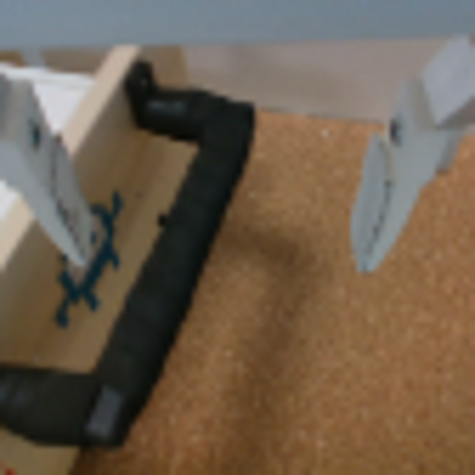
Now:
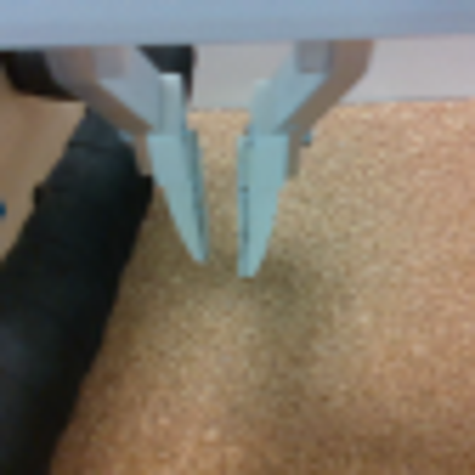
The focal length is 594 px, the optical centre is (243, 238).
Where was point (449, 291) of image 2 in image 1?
[402, 282]
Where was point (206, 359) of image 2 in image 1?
[231, 306]
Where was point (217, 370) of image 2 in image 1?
[238, 314]
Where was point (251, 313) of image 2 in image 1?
[265, 279]
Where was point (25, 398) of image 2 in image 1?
[165, 337]
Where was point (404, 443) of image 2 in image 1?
[351, 378]
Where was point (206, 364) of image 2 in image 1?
[231, 309]
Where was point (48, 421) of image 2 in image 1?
[171, 348]
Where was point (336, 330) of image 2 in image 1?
[321, 299]
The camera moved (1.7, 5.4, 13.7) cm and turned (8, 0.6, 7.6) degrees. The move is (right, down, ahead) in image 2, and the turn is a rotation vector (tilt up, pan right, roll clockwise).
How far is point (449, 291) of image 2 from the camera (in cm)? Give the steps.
Same point in image 1: (402, 282)
Lens distortion: small
Corrected for the turn = (402, 282) rotated by (-8, -0.6, -7.6) degrees = (408, 345)
Shift in y = 345 - 291 = 54 px
Pixels from centre = 345 - 238 = 107 px
Depth = (focal length × move down - pixels from centre × move ahead) / shift = (594 × 5.4 - 107 × 13.7) / 54 = (3207.6 - 1465.9) / 54 = 1741.7 / 54 = 32.3 cm
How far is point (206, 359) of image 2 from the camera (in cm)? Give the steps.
Same point in image 1: (231, 306)
Lens distortion: small
Corrected for the turn = (231, 306) rotated by (-8, -0.6, -7.6) degrees = (239, 393)
Shift in y = 393 - 359 = 34 px
Pixels from centre = 393 - 238 = 155 px
Depth = (focal length × move down - pixels from centre × move ahead) / shift = (594 × 5.4 - 155 × 13.7) / 34 = (3207.6 - 2123.5) / 34 = 1084.1 / 34 = 31.9 cm
